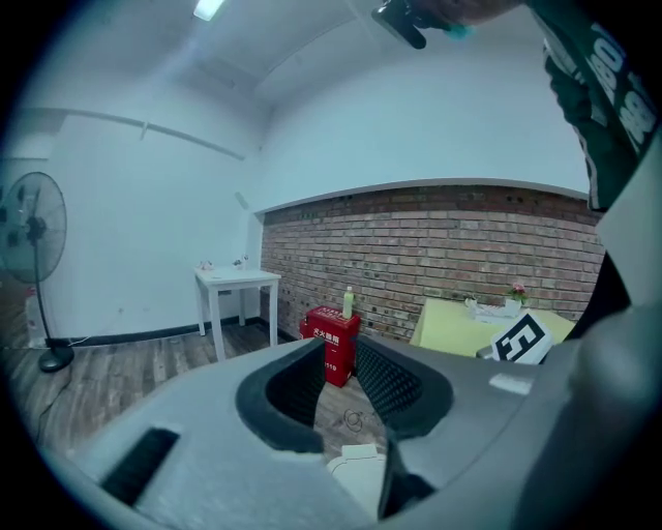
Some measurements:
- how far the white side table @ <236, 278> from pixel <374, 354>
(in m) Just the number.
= 1.132
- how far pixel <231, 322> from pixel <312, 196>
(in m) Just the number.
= 1.754
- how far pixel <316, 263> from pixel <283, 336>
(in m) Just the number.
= 0.928
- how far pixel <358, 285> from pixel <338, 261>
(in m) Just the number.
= 0.240
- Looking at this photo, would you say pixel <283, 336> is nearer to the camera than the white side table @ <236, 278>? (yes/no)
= no
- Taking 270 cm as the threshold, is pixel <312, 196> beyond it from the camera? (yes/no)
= no
